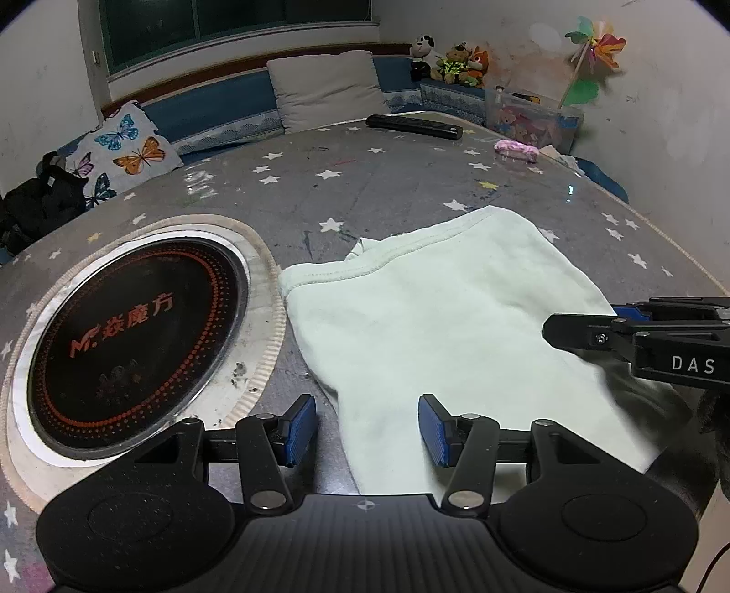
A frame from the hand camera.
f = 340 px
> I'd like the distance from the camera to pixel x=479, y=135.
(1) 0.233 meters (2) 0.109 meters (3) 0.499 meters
(3)
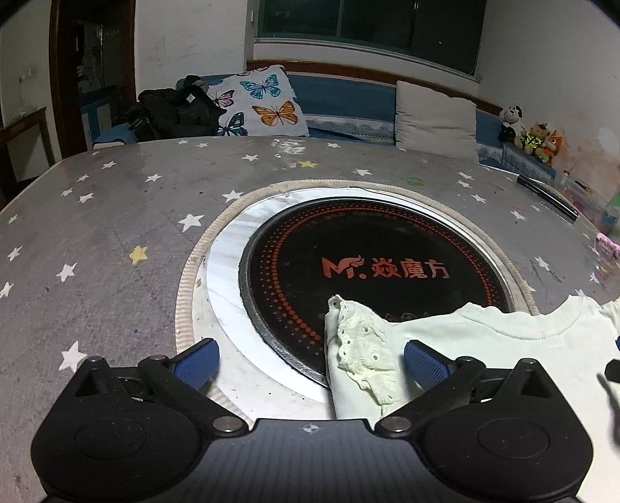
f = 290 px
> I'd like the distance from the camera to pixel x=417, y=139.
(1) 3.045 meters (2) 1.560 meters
(2)
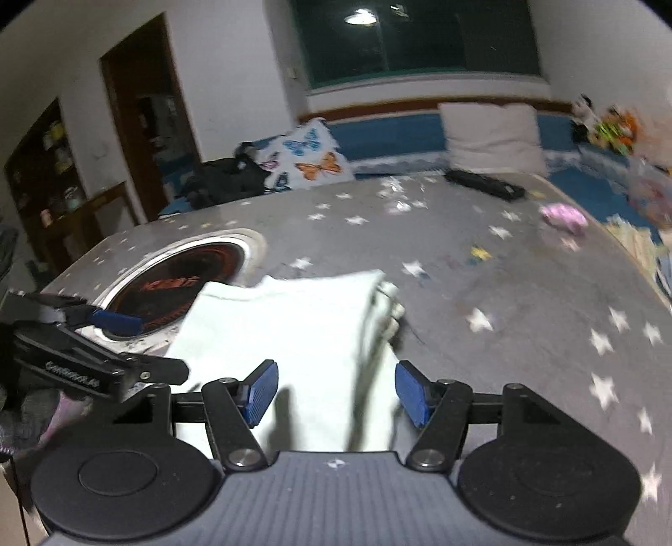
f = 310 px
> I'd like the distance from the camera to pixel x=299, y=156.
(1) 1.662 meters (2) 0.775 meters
(1)
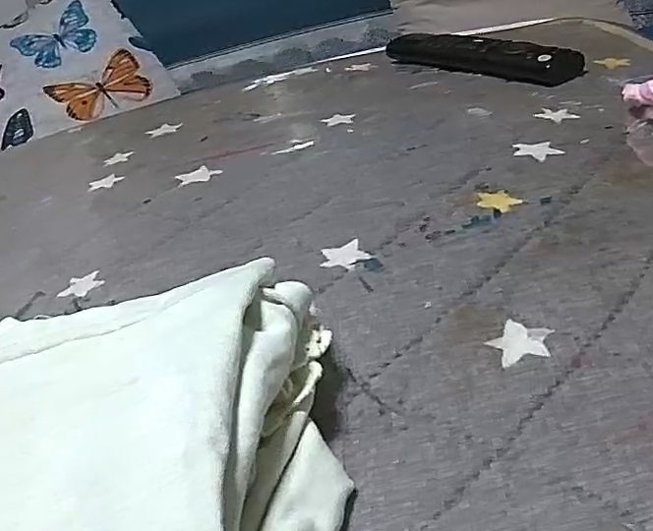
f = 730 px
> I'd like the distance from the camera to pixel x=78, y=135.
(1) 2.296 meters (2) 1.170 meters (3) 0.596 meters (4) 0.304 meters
(3)
